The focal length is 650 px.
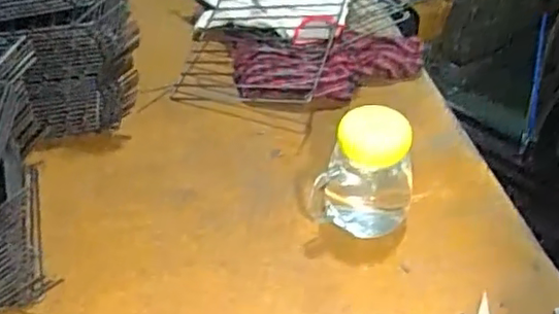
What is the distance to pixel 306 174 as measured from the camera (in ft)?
2.27

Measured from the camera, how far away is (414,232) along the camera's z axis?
0.64 metres

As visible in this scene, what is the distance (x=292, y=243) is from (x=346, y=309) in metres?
0.09

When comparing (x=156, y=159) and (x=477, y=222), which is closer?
(x=477, y=222)

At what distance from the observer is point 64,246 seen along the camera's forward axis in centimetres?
63.6

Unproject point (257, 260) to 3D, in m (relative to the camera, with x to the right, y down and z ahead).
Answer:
(-0.021, 0.097, 0.611)

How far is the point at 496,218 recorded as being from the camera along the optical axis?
661mm

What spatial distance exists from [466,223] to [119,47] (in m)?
0.41

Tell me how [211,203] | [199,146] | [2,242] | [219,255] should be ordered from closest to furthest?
1. [2,242]
2. [219,255]
3. [211,203]
4. [199,146]

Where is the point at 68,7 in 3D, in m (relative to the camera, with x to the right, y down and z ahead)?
(-0.226, -0.160, 0.699)

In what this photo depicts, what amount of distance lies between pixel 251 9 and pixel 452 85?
1.39 m

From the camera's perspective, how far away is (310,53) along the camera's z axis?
0.80 meters

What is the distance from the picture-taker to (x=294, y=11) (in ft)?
2.85

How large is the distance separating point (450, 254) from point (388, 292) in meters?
0.08

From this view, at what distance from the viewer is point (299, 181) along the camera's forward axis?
2.243ft

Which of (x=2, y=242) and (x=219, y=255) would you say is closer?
(x=2, y=242)

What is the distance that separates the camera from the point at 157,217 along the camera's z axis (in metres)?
0.66

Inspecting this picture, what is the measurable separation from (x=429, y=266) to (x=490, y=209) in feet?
0.36

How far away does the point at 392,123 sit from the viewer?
574 millimetres

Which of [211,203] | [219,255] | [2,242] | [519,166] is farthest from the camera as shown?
[519,166]

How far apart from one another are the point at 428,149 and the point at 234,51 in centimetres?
28.1

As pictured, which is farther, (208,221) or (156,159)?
(156,159)

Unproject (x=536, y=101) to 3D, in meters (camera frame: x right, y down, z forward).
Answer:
(0.474, -0.103, 1.202)
